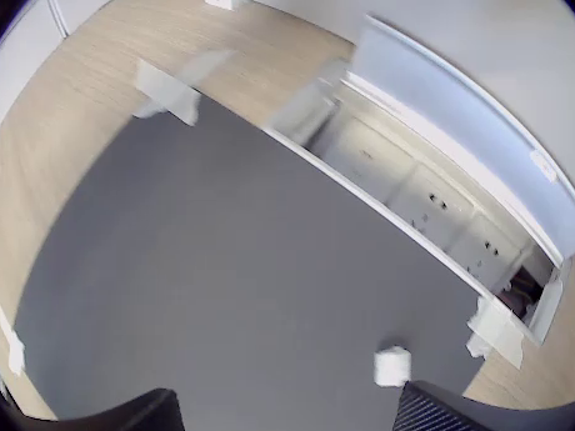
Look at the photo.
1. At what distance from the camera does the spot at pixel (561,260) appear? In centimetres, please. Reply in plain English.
The depth of the spot at pixel (561,260) is 24.8 cm.
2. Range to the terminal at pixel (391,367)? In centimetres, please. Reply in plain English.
The camera sees the terminal at pixel (391,367) at a depth of 22.0 cm.
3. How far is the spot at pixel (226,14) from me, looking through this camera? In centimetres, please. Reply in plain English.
The range from the camera to the spot at pixel (226,14) is 33.4 cm.
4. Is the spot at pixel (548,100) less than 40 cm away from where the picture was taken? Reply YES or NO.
YES.
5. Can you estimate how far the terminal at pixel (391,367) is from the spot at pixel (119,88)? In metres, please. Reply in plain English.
The spot at pixel (119,88) and the terminal at pixel (391,367) are 0.363 m apart.
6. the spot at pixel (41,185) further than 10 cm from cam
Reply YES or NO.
YES.
